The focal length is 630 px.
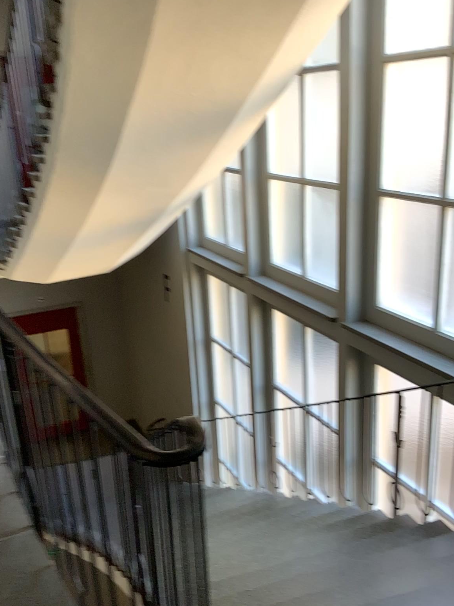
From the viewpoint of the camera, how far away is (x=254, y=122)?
4.57 m

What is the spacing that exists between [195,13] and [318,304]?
2409mm

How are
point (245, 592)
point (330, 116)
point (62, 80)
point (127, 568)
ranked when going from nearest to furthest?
point (127, 568) < point (245, 592) < point (62, 80) < point (330, 116)

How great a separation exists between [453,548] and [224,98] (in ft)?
9.65

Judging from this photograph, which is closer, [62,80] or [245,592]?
[245,592]

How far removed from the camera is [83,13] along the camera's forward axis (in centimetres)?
315

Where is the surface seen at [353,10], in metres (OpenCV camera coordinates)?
(0.82, -1.89, 4.08)

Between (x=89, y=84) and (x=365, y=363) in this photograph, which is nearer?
(x=89, y=84)

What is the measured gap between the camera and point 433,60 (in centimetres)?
374

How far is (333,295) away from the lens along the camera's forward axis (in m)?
4.73

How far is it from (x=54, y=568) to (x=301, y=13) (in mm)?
2930

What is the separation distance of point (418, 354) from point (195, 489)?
293 cm

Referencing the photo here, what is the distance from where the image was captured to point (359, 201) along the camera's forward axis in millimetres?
4439

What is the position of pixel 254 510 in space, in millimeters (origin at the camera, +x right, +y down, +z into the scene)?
(204, 1557, 4668)

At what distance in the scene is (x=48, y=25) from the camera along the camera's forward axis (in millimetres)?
3714

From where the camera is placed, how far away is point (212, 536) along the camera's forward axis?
4.05m

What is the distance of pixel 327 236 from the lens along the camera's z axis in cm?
461

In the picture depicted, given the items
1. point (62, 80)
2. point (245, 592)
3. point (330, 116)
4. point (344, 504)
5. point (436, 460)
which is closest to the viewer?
point (245, 592)

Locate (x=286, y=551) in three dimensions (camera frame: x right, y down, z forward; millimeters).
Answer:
(330, 1378, 3438)

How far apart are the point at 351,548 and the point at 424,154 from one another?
7.85 feet

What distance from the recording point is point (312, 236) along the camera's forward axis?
15.5 feet

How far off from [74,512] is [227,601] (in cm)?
92
